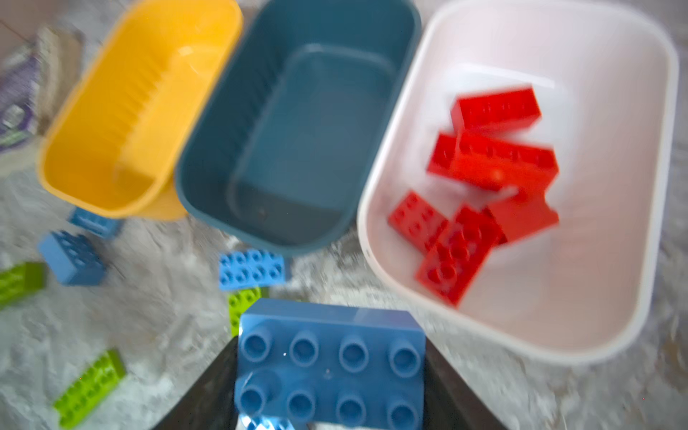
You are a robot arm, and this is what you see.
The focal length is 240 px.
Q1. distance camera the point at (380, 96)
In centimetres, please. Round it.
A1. From the viewpoint of this photo, the point at (380, 96) is 26 cm away.

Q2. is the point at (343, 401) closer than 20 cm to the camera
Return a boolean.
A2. true

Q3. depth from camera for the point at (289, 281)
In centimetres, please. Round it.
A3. The depth of the point at (289, 281) is 23 cm.

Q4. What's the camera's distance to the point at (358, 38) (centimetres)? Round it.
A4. Relative to the camera, the point at (358, 38) sits at a depth of 26 cm.

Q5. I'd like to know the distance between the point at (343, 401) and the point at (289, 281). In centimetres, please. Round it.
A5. Taking depth into account, the point at (343, 401) and the point at (289, 281) are 16 cm apart.

